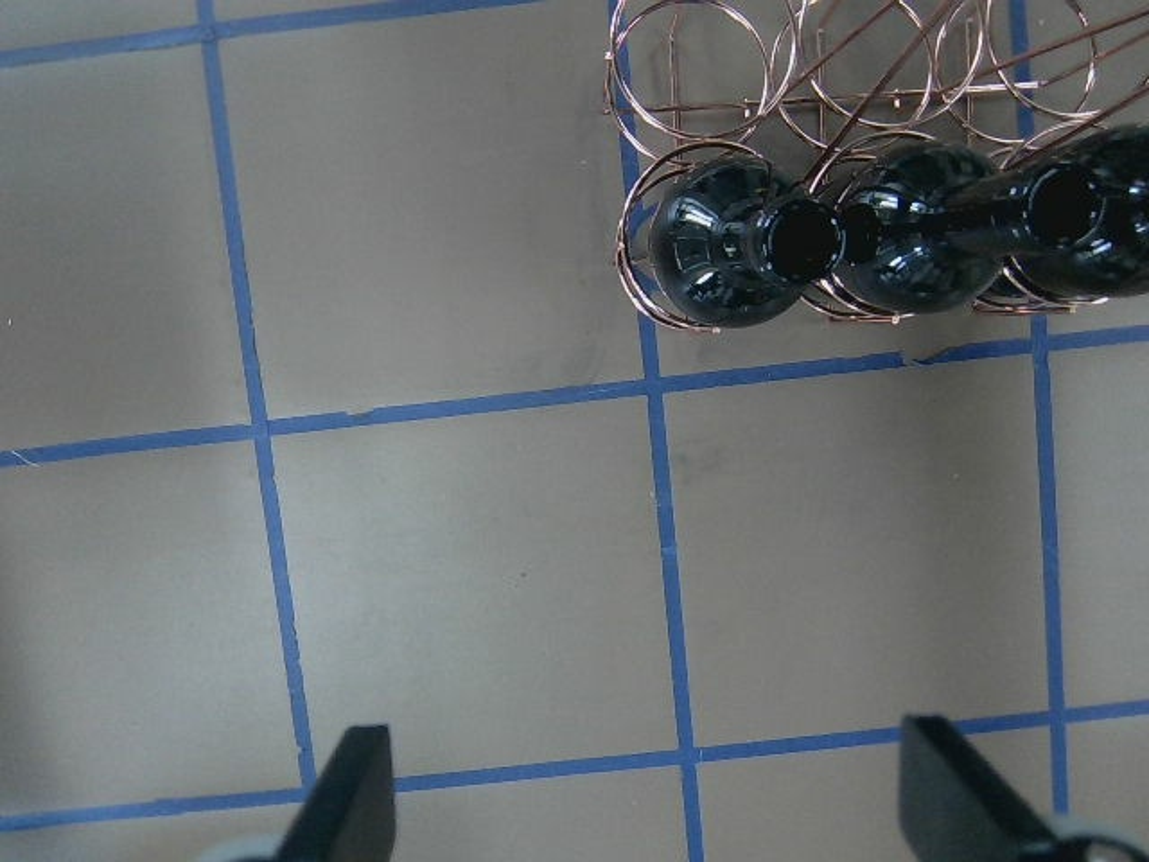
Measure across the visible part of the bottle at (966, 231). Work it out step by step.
Physical size: about 6.4 cm
Opposite edges: (933, 143), (987, 286)
Size in the image = sqrt((987 - 933)^2 + (286 - 143)^2) = 153 px
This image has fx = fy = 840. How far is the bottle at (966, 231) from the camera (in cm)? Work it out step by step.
Distance from the camera = focal length * physical size / size in the image = 840 * 6.4 / 153 = 35.1 cm
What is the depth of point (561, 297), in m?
0.509
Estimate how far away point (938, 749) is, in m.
0.130
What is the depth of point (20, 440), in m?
0.520
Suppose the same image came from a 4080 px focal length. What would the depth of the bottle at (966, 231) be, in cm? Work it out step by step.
Distance from the camera = focal length * physical size / size in the image = 4080 * 6.4 / 153 = 170.7 cm
